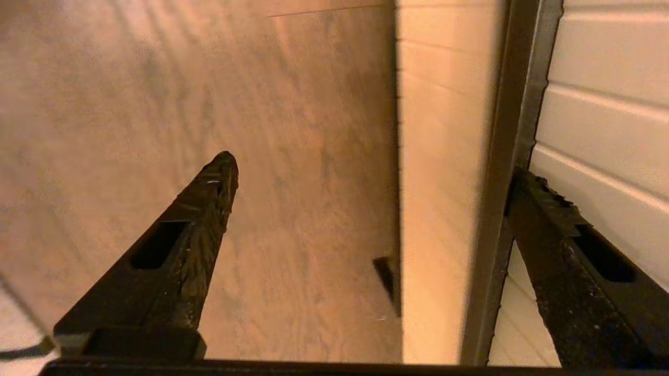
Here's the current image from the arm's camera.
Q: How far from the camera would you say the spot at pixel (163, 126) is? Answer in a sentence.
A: From the viewpoint of this photo, the spot at pixel (163, 126) is 33.7 cm away.
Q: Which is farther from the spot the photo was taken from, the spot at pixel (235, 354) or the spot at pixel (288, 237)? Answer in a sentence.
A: Of the spot at pixel (235, 354) and the spot at pixel (288, 237), the one farther from the camera is the spot at pixel (235, 354).
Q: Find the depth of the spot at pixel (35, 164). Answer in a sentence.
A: In this image, the depth of the spot at pixel (35, 164) is roughly 32.6 cm.
